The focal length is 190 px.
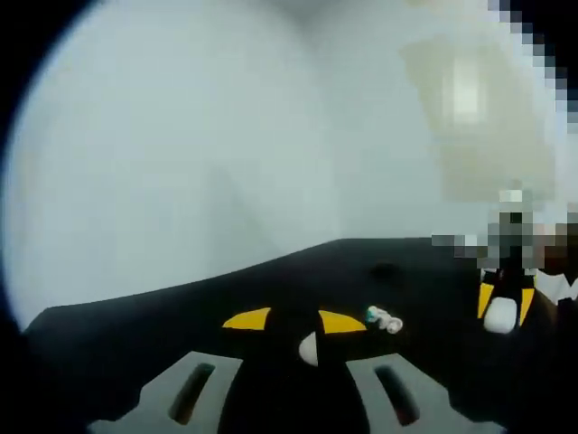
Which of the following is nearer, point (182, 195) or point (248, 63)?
point (182, 195)

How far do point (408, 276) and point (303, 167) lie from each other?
1.763ft

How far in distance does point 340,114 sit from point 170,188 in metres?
0.751

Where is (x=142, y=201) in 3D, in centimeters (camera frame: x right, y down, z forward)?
(-35.9, -5.0, 34.0)

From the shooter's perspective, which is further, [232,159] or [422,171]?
[422,171]

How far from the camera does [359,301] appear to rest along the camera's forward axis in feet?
0.839

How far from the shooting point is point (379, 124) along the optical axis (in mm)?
657

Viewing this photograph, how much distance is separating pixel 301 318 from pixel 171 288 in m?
0.339

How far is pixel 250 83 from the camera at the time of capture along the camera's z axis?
52.5 cm

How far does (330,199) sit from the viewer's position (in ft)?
2.689

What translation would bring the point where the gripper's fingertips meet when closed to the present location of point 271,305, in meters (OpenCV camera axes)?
(-0.036, 0.082, 0.162)

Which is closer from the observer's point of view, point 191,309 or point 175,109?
point 191,309

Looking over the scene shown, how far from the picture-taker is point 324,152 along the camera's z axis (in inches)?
31.18

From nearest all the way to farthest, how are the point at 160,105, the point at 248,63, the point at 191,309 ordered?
the point at 191,309
the point at 160,105
the point at 248,63

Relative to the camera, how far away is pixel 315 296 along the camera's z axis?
0.301 m

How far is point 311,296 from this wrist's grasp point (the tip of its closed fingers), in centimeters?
19.5

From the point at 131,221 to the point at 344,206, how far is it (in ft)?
2.595

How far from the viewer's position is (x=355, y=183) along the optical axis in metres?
0.782

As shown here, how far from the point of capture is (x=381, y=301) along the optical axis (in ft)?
0.790

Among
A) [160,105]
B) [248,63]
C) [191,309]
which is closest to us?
[191,309]

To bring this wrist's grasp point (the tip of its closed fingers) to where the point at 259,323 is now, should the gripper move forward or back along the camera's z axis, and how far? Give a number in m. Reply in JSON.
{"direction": "back", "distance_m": 0.038}

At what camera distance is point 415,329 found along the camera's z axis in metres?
0.154

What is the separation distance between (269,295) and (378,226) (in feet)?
1.927

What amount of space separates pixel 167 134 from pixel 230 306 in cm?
43.2

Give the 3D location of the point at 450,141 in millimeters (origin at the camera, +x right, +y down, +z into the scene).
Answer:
(574, -300, 487)

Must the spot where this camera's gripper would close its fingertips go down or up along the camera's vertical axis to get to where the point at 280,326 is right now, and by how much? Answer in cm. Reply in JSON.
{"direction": "down", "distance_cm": 8.0}

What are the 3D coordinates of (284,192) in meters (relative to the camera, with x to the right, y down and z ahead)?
(-0.039, -0.103, 0.641)
